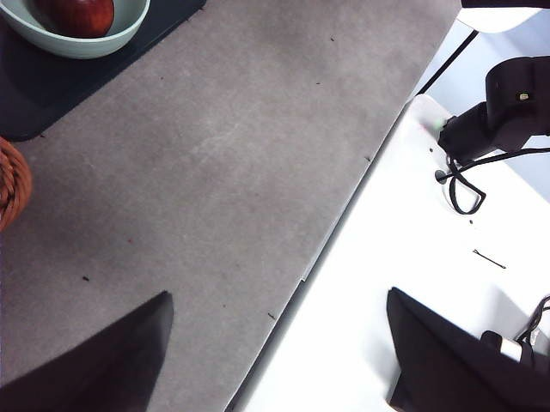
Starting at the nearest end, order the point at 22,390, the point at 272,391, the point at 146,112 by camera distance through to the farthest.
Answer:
the point at 22,390, the point at 272,391, the point at 146,112

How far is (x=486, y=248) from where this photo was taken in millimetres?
501

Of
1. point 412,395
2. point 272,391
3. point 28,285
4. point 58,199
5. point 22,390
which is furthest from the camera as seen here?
point 272,391

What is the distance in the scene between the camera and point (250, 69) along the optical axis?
1.399 ft

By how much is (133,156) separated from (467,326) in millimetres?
404

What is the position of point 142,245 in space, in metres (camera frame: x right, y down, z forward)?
(-0.117, 0.032, 0.328)

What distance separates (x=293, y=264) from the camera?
38.1cm

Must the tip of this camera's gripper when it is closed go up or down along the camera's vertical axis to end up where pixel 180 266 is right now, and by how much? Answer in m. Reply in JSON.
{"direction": "down", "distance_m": 0.022}

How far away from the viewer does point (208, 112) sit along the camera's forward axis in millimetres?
389

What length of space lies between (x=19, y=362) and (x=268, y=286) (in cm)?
19.7

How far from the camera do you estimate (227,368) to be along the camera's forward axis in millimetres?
329

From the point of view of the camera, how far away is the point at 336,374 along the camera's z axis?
36.8 cm

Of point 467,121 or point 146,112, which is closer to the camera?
point 146,112

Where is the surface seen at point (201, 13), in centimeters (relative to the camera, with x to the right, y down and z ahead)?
(-8.6, -20.8, 42.0)

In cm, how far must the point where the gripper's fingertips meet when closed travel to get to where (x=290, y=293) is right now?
25.4

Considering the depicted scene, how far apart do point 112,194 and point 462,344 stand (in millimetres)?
307

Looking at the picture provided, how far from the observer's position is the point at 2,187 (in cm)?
24.8

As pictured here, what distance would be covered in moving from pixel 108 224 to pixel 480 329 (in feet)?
1.378

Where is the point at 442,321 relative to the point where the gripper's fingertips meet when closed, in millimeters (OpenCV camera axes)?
(39, -1, -26)

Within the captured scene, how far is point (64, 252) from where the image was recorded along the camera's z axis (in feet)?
0.991

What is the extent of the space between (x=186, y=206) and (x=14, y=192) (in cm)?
13.5

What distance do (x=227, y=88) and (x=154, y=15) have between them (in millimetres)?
98

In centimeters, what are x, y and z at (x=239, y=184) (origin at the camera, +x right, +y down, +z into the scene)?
(-4.1, -2.2, 38.1)

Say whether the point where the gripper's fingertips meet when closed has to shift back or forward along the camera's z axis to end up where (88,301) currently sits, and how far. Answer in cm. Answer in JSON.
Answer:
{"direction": "forward", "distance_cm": 17.7}

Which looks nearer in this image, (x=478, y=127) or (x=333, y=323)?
(x=333, y=323)

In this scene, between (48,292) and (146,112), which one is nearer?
(48,292)

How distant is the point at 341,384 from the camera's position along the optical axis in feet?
1.204
